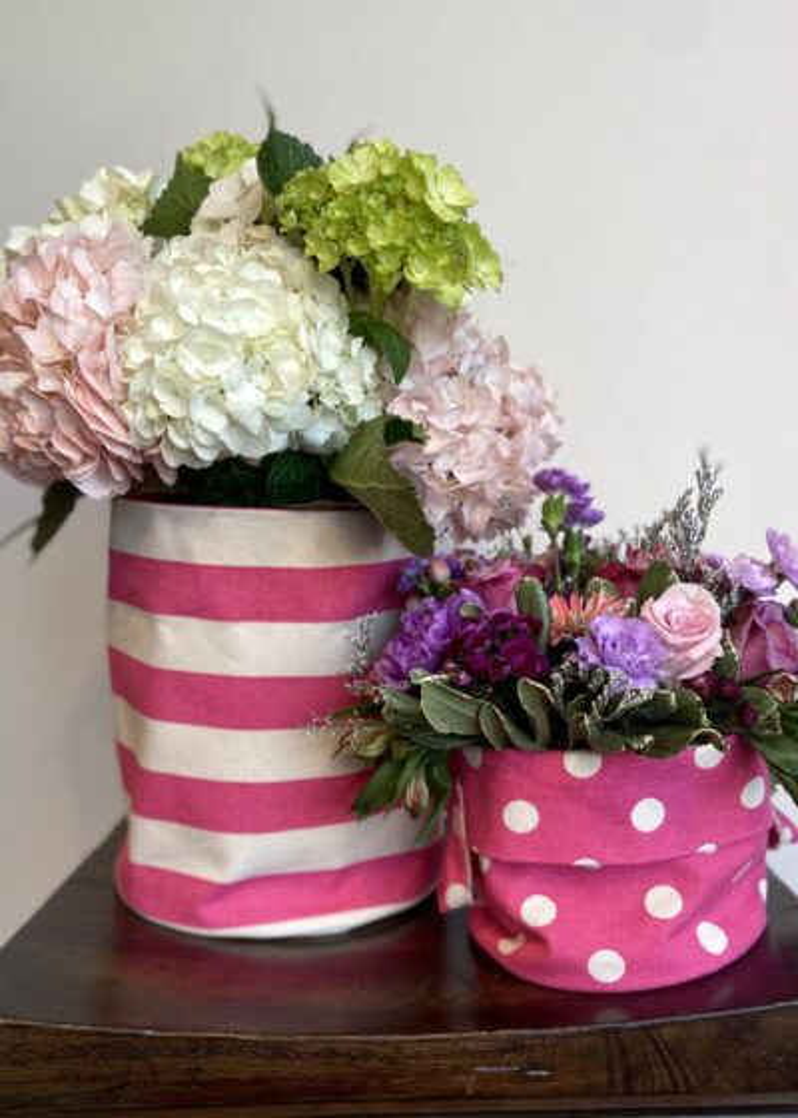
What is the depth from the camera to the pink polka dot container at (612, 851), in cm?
65.1
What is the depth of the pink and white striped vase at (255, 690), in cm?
75.0
